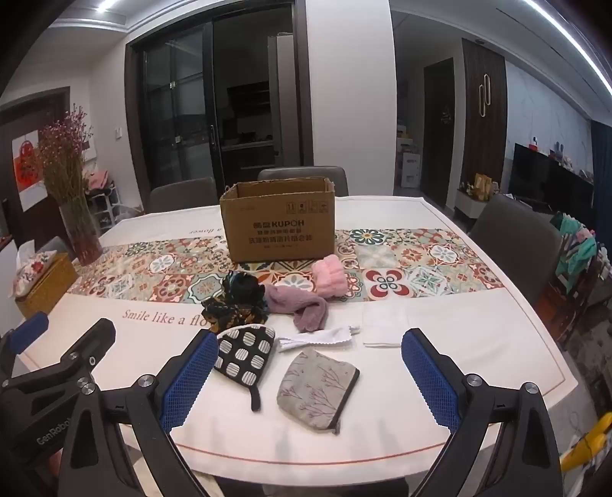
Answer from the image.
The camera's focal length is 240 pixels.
Q1. Could you estimate how far point 374,128 is from the camera, in inches? Return JSON.
A1. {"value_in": 55.2}

Q2. So how far is the grey floral pouch seen at 318,386 from the white cloth seen at 318,337, in inches? Return JSON.
A2. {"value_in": 3.3}

Q3. Estimate the true distance between point 355,168 and the mauve sock seen at 302,306. Give it in inches. Return JSON.
A3. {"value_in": 57.5}

Q4. Which is the more faraway one, the grey floral pouch seen at 318,386 or the white table seen at 459,337? Return JSON.
A4. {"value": "white table"}

